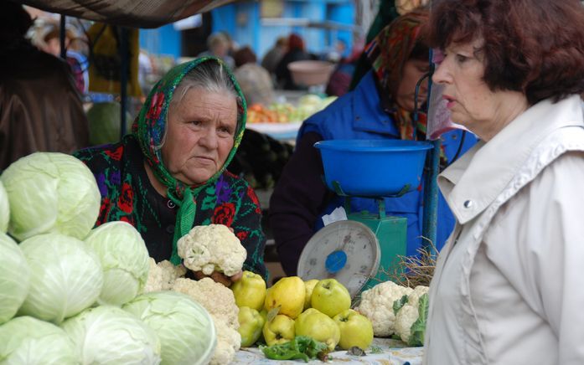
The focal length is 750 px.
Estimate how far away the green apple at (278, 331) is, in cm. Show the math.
Edge pixels: (262, 330), (294, 330)
Actual span ~ 10.2 cm
Apparent span = 294 - 262 = 32 px
Distance = focal length * actual span / apparent span = 750 * 10.2 / 32 = 239.1 cm
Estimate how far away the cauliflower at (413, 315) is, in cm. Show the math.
Edge pixels: (416, 286), (414, 346)
Actual span ~ 19.9 cm
Apparent span = sqrt((416 - 414)**2 + (346 - 286)**2) = 60 px
Distance = focal length * actual span / apparent span = 750 * 19.9 / 60 = 248.7 cm
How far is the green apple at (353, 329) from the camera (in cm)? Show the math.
Edge pixels: (350, 308), (349, 349)
Actual span ~ 13.0 cm
Apparent span = sqrt((350 - 349)**2 + (349 - 308)**2) = 41 px
Distance = focal length * actual span / apparent span = 750 * 13.0 / 41 = 237.8 cm
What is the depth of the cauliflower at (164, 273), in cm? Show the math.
Edge pixels: (142, 290), (185, 271)
Actual span ~ 14.5 cm
Apparent span = sqrt((185 - 142)**2 + (290 - 271)**2) = 47 px
Distance = focal length * actual span / apparent span = 750 * 14.5 / 47 = 231.4 cm
